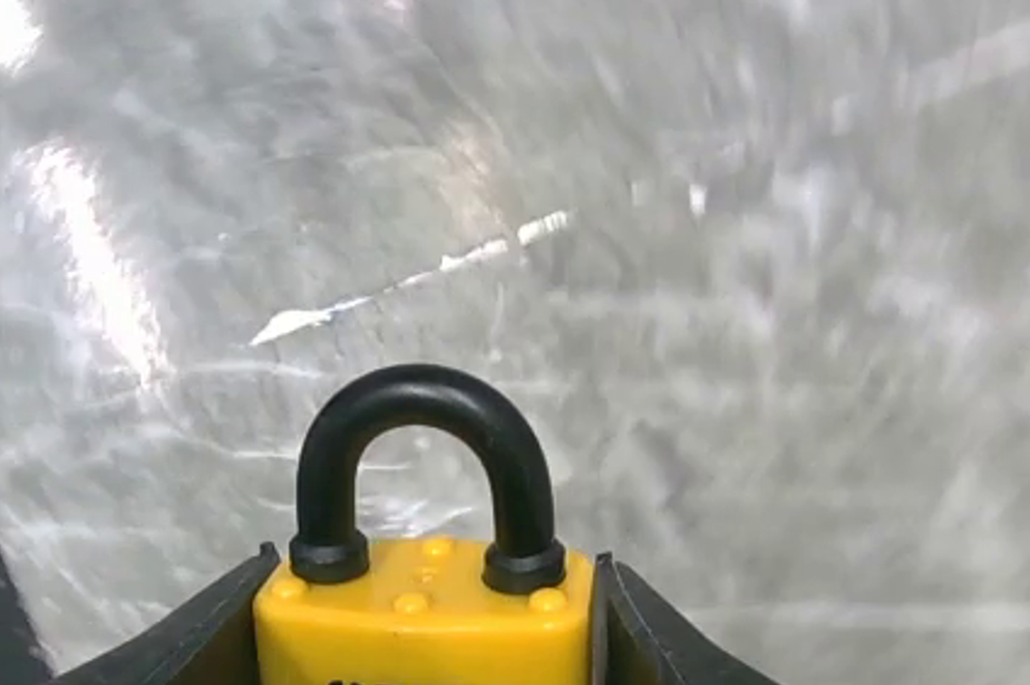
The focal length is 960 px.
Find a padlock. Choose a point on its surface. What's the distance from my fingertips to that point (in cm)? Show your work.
Where the fingertips would meet: pixel (434, 580), depth ~ 14.9 cm
Padlock: pixel (421, 661), depth ~ 11.7 cm
Forward = object depth - fingertip depth = 11.7 - 14.9 = -3.2 cm
Right of the fingertips ~ -0.1 cm
Down from the fingertips ~ 0.6 cm
Total distance = sqrt(forward**2 + right**2 + down**2) = sqrt((-3.2)**2 + (-0.1)**2 + 0.6**2) = 3.3 cm
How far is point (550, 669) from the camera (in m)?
0.12
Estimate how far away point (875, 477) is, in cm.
32.6
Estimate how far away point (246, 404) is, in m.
0.31
